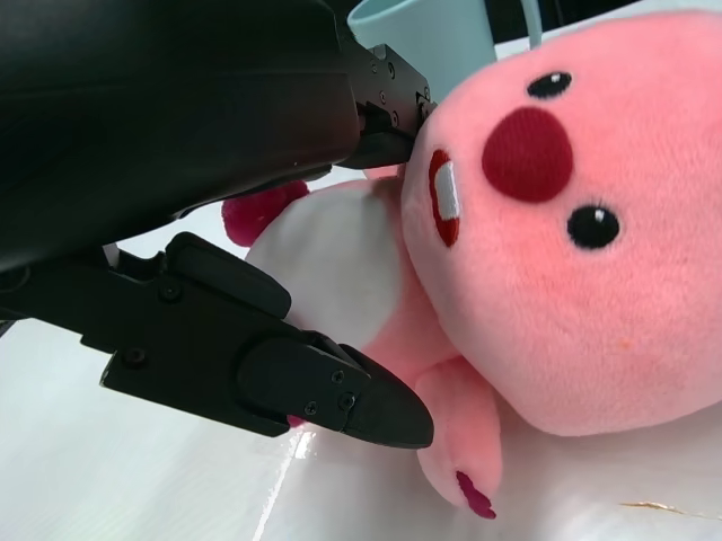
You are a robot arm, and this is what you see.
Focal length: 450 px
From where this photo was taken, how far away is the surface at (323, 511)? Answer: 16.8 cm.
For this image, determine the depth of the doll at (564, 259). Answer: 8.9 cm.
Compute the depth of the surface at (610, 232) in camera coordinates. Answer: 8.6 cm.
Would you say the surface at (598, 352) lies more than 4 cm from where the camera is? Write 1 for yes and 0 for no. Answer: 1
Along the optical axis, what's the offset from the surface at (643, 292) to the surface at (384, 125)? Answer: 3.0 cm.
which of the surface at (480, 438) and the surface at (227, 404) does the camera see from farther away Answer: The surface at (480, 438).
